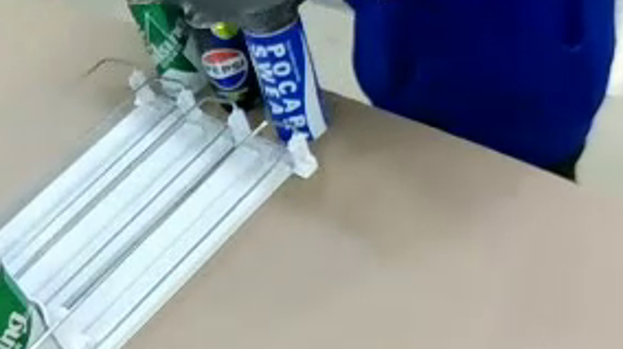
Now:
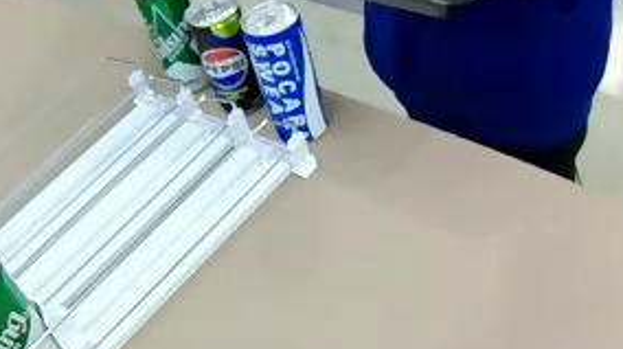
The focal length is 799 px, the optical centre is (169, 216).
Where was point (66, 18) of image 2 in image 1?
[67, 20]
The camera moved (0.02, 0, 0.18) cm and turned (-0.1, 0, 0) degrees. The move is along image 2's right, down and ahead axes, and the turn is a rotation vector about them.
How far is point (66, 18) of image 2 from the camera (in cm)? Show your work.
Match in image 1: (67, 20)
Lens distortion: small
Without the rotation = (67, 20) rotated by (0.1, 0, 0) degrees = (67, 19)
Parallax in x = 67 - 66 = 1 px, too small to triangulate
Estimated depth: about 104.6 cm
